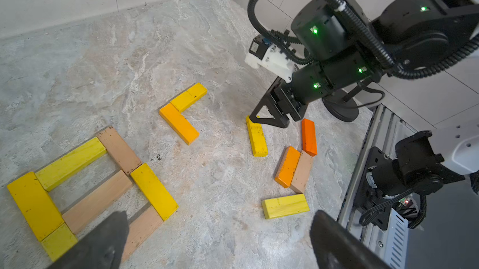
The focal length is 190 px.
(1) Please estimate how far the yellow bar @ (x=34, y=201) lies ahead of the gripper tips along its pointing axis. (in centimetres)
Solution: 11.6 centimeters in the pointing direction.
(2) Please estimate how far the orange block @ (x=291, y=157) lies ahead of the gripper tips along its pointing axis. (in centimetres)
Solution: 26.2 centimeters in the pointing direction.
(3) Please estimate how far the yellow block @ (x=66, y=166) lies ahead of the gripper tips along its pointing axis. (in centimetres)
Solution: 16.0 centimeters in the pointing direction.
